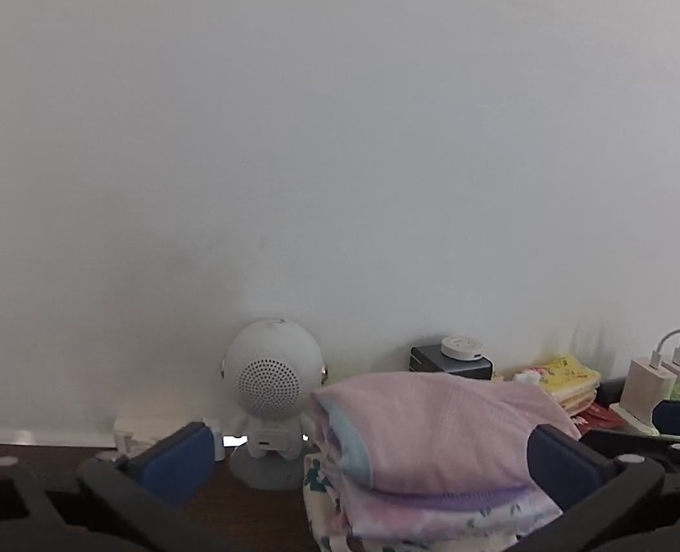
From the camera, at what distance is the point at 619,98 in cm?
41.8

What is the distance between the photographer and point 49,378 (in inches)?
15.08

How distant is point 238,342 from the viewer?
1.199 ft

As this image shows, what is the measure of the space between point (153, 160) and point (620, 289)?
486 mm

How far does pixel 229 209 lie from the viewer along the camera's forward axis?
1.259ft

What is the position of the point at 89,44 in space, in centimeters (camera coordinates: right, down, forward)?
(-20.8, -19.4, 32.8)

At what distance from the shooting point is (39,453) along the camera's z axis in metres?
0.368

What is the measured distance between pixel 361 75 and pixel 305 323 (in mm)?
216

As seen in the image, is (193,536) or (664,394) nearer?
(193,536)

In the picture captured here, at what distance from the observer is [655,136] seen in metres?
0.435

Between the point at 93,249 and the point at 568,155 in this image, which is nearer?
the point at 93,249

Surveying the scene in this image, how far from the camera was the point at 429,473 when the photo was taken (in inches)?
9.08

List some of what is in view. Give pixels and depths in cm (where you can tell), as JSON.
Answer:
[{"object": "dark wooden table", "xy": [28, 455]}, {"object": "folded pink garment", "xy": [438, 429], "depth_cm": 24.8}]

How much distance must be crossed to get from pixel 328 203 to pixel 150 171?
0.492 ft

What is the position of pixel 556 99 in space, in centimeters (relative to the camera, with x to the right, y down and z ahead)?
(20.3, -17.3, 40.8)

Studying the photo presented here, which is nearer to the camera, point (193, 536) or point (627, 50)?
point (193, 536)

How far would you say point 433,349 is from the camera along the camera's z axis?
42.8cm

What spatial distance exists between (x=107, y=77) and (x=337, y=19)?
19.3 cm
